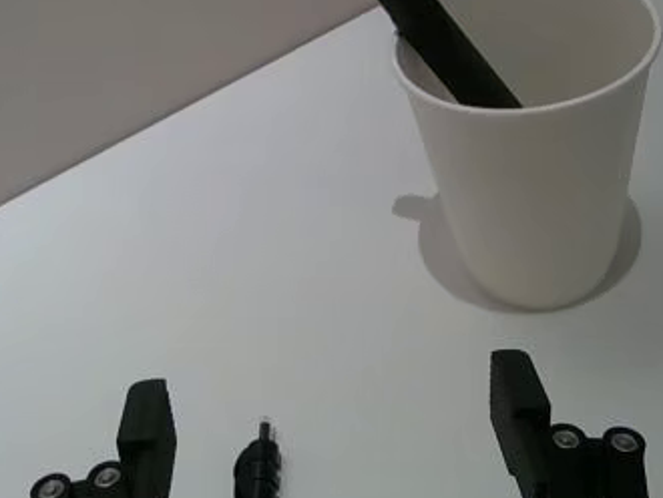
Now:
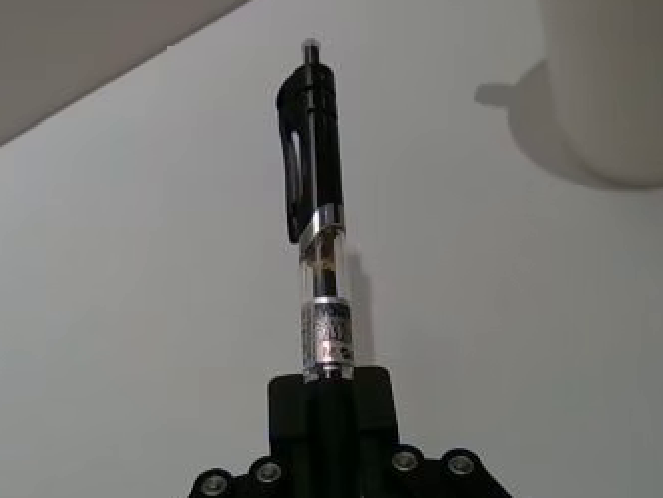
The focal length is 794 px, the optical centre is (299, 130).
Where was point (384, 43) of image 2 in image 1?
[323, 150]
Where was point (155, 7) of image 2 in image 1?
[116, 106]
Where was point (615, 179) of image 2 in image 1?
[509, 302]
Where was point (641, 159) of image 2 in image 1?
[527, 286]
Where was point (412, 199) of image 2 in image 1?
[320, 311]
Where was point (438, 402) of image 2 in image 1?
out of view
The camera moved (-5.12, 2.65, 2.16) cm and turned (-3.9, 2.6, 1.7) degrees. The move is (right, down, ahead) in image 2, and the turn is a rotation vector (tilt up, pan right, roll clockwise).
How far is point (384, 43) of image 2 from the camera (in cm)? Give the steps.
In image 1: (323, 150)
Lens distortion: small
With the camera's turn undone = (323, 150) rotated by (3.9, -2.6, -1.7) degrees = (287, 96)
Parallax in x = 287 - 384 = -97 px
Pixels from centre = 287 - 299 = -12 px
Depth = (focal length · move right - pixels from centre · move ahead) / parallax = (794 · (-5.12) - (-12) · 2.16) / (-97) = (-4065.28 - (-25.92)) / (-97) = -4039.36 / (-97) = 41.6 cm
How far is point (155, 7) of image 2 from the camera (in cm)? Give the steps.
In image 1: (116, 106)
Lens distortion: small
With the camera's turn undone = (116, 106) rotated by (3.9, -2.6, -1.7) degrees = (75, 57)
Parallax in x = 75 - 155 = -80 px
Pixels from centre = 75 - 299 = -224 px
Depth = (focal length · move right - pixels from centre · move ahead) / parallax = (794 · (-5.12) - (-224) · 2.16) / (-80) = (-4065.28 - (-483.84)) / (-80) = -3581.44 / (-80) = 44.8 cm
